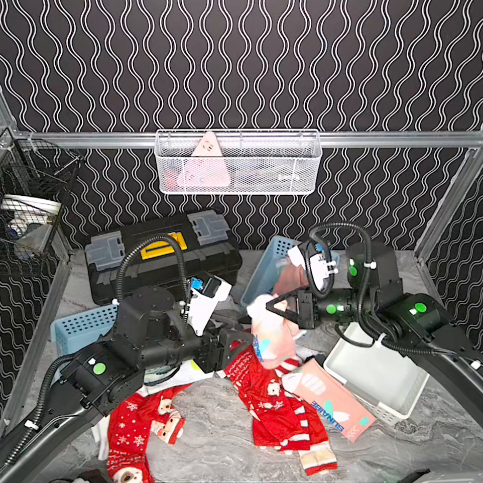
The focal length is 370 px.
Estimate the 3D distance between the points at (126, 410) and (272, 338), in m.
0.389
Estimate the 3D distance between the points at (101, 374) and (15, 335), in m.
0.643
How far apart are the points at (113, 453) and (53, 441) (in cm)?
41.2
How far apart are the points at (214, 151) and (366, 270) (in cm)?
52.6
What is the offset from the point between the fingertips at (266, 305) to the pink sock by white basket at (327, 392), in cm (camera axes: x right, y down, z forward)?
16.1, 20.7, 17.4
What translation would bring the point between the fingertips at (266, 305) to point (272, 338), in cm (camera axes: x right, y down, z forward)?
1.5, 6.5, 2.8
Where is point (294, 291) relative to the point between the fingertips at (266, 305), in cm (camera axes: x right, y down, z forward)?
4.1, -2.5, -5.6
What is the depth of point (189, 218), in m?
1.062
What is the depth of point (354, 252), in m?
0.560
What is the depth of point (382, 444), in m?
0.857
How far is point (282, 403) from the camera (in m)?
0.881
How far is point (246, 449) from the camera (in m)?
0.844
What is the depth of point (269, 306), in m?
0.682
